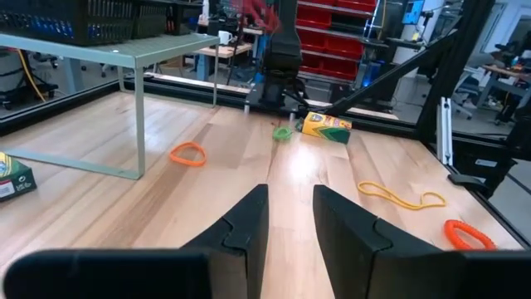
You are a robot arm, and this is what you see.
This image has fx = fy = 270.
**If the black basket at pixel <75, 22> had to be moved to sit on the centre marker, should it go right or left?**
right

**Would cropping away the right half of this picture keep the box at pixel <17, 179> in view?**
yes

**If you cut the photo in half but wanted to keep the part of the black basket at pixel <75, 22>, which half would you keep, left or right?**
left

